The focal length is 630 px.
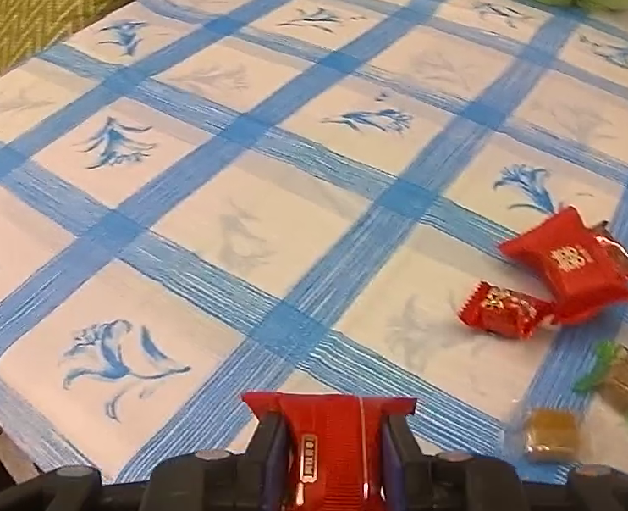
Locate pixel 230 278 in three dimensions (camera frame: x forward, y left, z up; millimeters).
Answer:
(312, 41, -11)

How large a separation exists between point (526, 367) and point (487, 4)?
0.396 metres

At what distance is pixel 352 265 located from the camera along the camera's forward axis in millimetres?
318

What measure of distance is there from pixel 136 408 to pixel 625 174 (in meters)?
0.324

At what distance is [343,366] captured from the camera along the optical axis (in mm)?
275

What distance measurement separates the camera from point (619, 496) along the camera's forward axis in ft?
0.270

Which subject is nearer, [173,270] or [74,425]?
[74,425]

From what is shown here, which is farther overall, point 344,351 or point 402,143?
point 402,143

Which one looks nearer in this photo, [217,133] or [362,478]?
[362,478]

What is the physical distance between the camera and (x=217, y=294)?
30.5cm

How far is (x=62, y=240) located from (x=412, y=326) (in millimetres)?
194

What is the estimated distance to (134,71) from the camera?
0.454 metres

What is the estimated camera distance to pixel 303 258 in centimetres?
32.1

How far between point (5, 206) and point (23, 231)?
1.16 inches

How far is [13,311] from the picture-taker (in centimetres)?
29.5

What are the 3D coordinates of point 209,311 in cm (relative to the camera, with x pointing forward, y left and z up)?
(29.6, 5.0, -2.6)

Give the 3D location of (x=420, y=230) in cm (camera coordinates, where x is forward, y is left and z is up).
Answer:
(33.6, -5.7, 1.3)

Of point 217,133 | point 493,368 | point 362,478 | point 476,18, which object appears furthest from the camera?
point 476,18

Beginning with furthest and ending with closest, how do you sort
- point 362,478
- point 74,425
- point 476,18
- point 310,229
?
1. point 476,18
2. point 310,229
3. point 74,425
4. point 362,478

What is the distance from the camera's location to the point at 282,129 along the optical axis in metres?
0.400

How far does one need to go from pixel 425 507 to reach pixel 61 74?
0.461m

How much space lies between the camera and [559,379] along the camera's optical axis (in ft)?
0.880

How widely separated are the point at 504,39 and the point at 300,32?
0.171 meters
